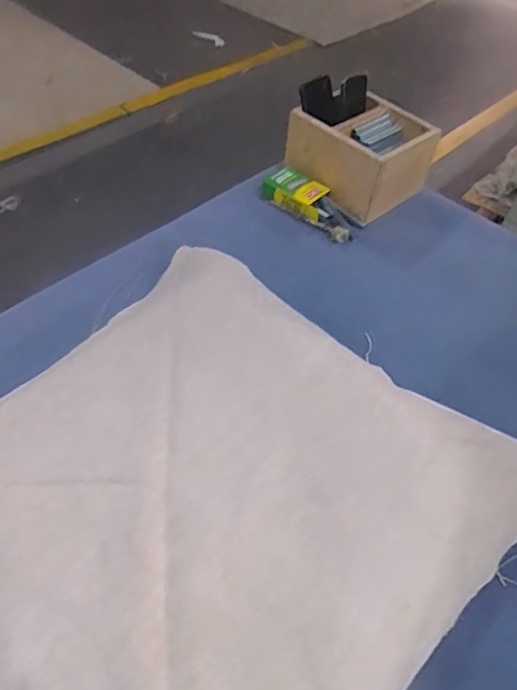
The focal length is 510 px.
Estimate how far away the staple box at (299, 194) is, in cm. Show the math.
Edges: (262, 184), (328, 217)
Real span ~ 13.9 cm
Apparent span = sqrt((328 - 262)**2 + (217 - 184)**2) = 74 px
Depth = focal length * real span / apparent span = 510 * 13.9 / 74 = 95.8 cm
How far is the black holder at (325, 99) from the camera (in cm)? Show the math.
Edges: (299, 100), (366, 100)
Real span ~ 12.4 cm
Apparent span = 366 - 299 = 67 px
Depth = focal length * real span / apparent span = 510 * 12.4 / 67 = 94.4 cm
